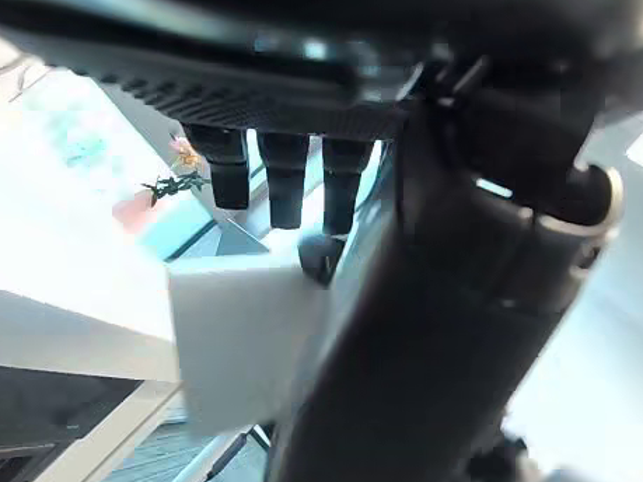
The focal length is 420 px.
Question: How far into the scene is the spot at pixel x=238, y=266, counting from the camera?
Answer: about 20.6 cm

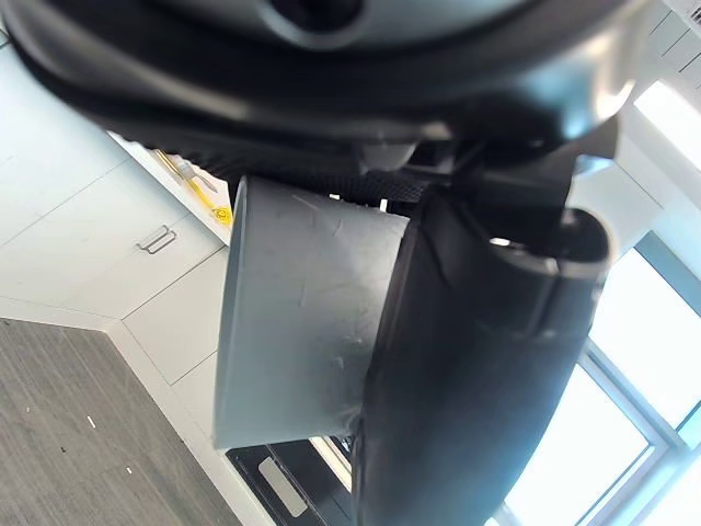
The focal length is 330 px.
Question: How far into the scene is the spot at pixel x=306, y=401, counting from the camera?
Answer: about 8.5 cm

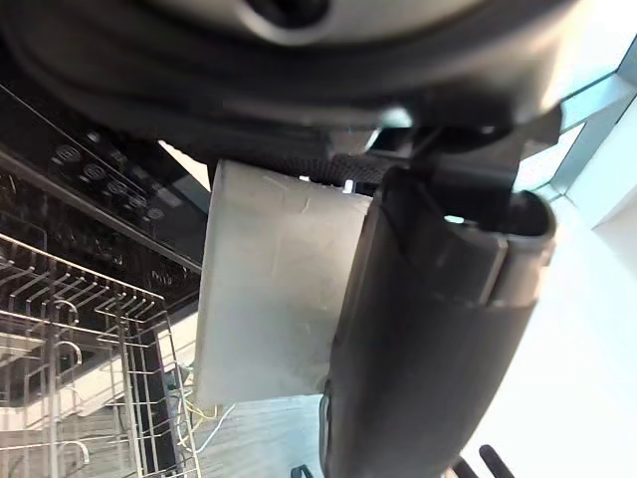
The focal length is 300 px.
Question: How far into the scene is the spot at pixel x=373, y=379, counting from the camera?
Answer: about 6.2 cm

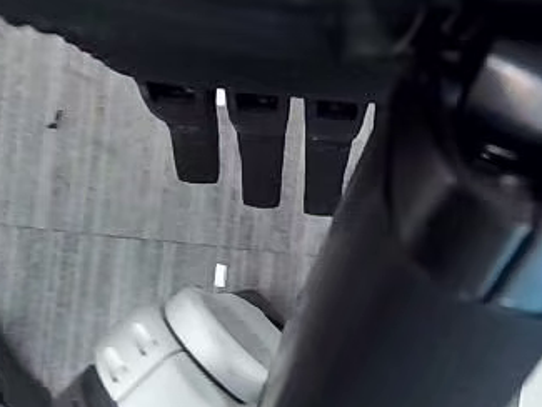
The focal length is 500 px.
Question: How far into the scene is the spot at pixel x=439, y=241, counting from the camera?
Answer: about 5.1 cm

